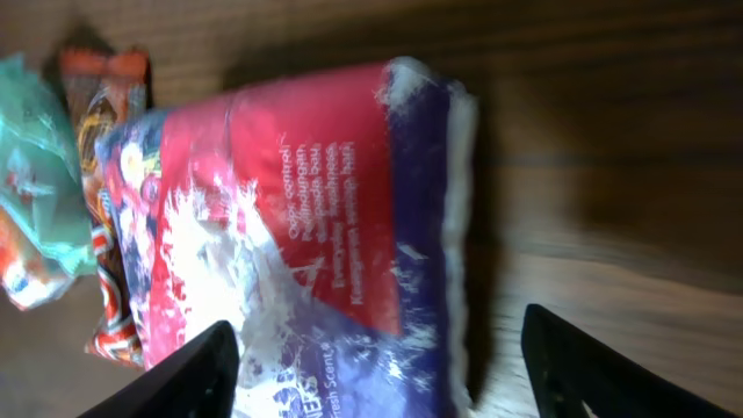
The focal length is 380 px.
### Work out how far the gripper fingertips are from the green packet. Answer in m. No need to be exact.
0.20 m

